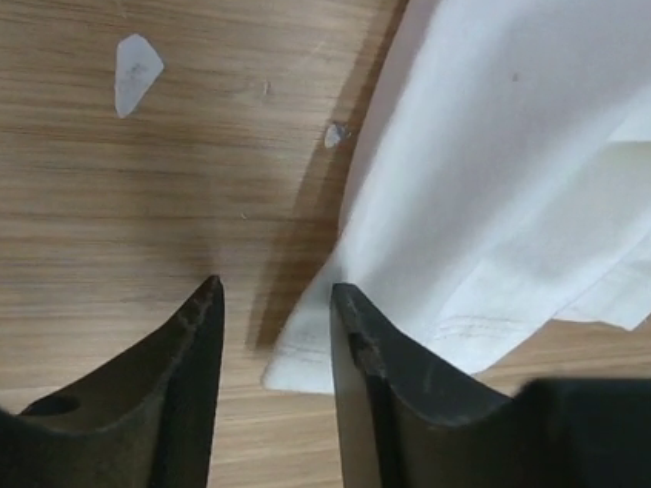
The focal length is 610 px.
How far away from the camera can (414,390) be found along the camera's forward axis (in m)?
0.082

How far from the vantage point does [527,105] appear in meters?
0.135

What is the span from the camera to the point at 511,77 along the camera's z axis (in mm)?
132

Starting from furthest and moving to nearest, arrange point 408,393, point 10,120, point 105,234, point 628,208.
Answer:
point 628,208 → point 105,234 → point 10,120 → point 408,393

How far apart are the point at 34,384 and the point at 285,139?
0.088 m

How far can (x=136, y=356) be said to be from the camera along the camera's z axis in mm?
95

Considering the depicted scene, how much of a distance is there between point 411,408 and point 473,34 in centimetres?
8.5

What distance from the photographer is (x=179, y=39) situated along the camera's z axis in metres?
0.116

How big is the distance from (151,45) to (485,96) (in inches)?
2.83

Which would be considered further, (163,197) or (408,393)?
(163,197)

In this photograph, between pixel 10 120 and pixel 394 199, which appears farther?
pixel 394 199

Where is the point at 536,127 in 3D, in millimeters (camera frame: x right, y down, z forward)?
(47, -26, 137)

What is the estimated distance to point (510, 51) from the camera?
0.426 ft

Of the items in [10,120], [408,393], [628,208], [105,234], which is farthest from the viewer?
[628,208]

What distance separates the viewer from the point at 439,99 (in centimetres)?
13.1

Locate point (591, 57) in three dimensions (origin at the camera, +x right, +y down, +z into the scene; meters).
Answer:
(0.058, -0.040, 0.132)

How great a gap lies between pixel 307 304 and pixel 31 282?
0.222 feet

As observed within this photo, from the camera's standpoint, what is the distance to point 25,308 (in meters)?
0.136

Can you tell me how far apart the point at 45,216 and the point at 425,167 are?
0.085 m

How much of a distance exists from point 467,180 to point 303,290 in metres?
0.052

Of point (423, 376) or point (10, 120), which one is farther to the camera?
point (10, 120)

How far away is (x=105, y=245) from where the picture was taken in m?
0.135

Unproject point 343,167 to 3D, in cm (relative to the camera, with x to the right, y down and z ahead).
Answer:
(0.4, -1.9, 14.6)
